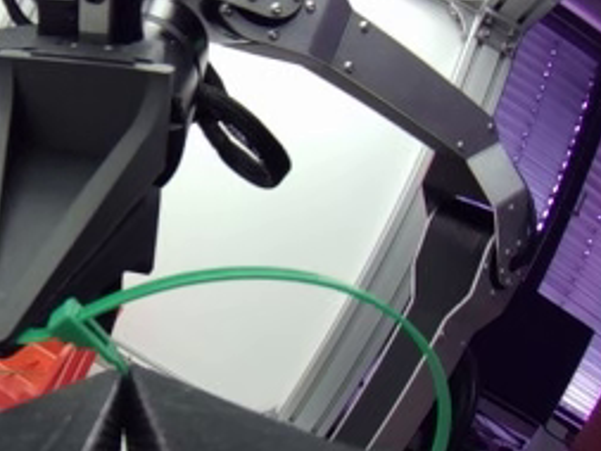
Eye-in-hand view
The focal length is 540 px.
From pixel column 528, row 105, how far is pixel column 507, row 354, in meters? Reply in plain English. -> That's roughly 1.342 m.
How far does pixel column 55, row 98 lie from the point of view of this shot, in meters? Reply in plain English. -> About 0.131 m.
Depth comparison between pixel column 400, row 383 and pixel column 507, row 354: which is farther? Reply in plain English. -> pixel column 507, row 354
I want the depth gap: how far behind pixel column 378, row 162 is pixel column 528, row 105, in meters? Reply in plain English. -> Pixel column 528, row 105 is farther by 1.740 m.
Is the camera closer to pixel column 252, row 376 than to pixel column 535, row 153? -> yes
